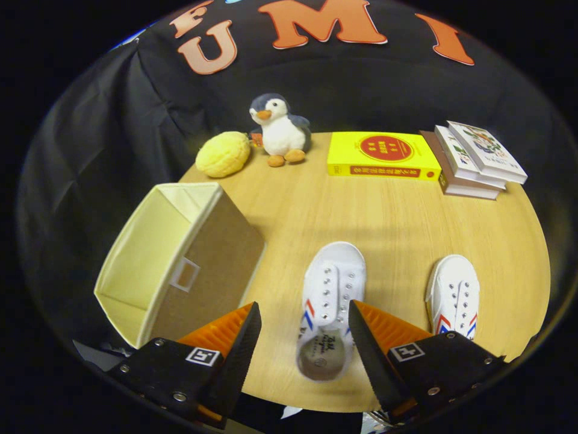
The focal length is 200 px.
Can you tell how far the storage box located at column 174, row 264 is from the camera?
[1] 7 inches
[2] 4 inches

[1]

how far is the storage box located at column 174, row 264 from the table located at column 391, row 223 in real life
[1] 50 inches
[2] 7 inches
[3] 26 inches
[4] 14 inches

[4]

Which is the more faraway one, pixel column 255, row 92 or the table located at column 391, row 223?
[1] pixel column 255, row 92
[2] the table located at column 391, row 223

[1]

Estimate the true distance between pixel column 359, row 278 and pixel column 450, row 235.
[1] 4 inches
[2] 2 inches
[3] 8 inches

[3]

